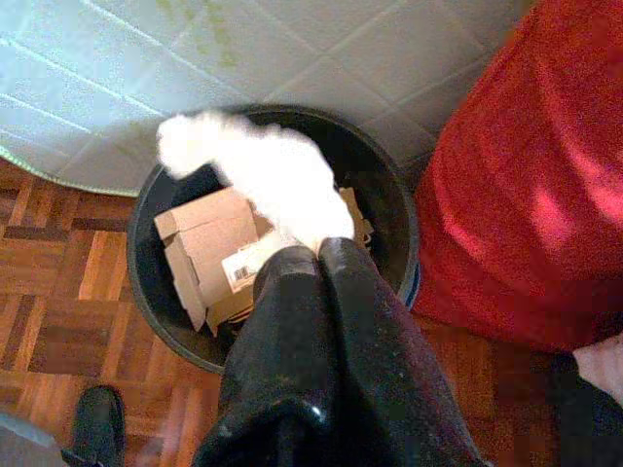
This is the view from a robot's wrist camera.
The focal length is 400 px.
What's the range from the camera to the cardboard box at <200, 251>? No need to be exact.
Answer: 48 cm
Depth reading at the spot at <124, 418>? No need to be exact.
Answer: 63 cm
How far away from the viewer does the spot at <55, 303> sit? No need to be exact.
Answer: 70 cm
